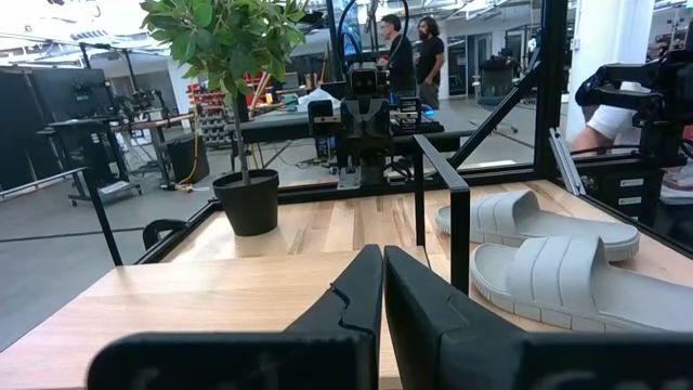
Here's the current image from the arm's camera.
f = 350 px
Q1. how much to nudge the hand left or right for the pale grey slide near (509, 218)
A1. right: 20.1 centimetres

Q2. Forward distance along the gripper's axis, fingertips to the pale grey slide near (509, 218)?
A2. 33.3 centimetres

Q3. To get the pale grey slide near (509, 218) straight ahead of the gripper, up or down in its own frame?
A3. down

